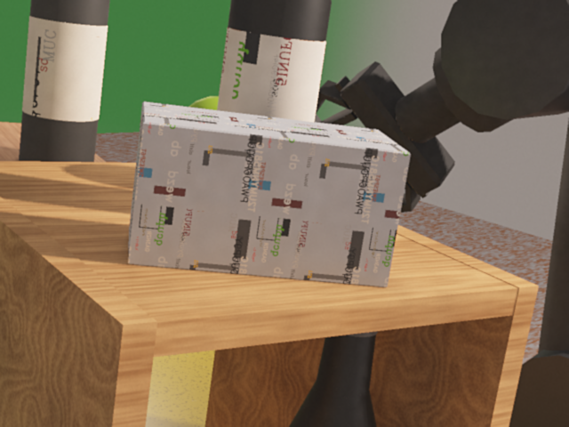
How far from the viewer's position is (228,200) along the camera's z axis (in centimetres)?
48.1

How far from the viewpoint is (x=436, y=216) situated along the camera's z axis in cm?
526.3

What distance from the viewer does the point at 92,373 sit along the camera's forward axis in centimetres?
42.9

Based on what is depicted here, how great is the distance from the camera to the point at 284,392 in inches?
28.78

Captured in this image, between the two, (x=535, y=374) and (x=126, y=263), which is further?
(x=535, y=374)

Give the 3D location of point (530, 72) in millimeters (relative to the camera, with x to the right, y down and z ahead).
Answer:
(180, -103, 709)

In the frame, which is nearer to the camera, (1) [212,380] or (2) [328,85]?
(1) [212,380]

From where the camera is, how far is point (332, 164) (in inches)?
19.07

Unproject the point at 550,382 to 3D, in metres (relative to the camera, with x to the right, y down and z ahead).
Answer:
(0.214, 0.135, 0.778)

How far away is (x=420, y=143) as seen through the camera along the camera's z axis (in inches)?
33.70

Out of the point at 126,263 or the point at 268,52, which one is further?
the point at 268,52

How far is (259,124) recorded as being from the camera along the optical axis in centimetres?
51.0

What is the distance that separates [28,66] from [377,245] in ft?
1.241

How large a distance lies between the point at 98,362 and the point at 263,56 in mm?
219

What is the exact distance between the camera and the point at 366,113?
33.44 inches

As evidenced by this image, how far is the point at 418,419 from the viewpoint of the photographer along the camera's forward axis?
611 mm

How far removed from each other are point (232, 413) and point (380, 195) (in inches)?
14.13

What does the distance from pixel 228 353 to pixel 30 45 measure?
11.46 inches

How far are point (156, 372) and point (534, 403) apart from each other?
0.413m

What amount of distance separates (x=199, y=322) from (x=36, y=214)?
0.167 metres

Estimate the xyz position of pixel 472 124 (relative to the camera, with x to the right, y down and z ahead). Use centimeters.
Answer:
(15.3, -7.2, 78.9)

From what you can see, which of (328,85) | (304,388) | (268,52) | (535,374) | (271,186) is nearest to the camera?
(271,186)

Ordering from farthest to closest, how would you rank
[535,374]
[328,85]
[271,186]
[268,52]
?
[328,85] → [535,374] → [268,52] → [271,186]
